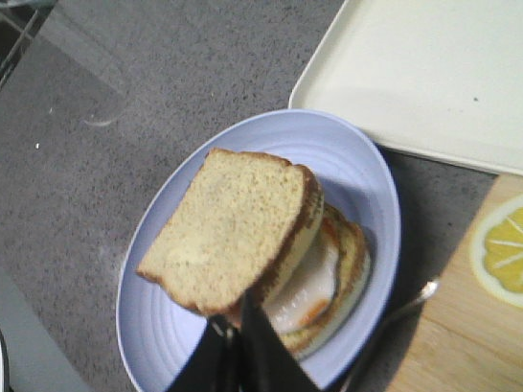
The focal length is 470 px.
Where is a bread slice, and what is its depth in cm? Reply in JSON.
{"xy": [244, 224], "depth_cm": 26.9}
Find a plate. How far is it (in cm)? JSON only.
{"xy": [159, 334], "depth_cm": 35.2}
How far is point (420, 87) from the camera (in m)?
0.31
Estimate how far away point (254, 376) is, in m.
0.08
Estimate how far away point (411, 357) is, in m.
0.23
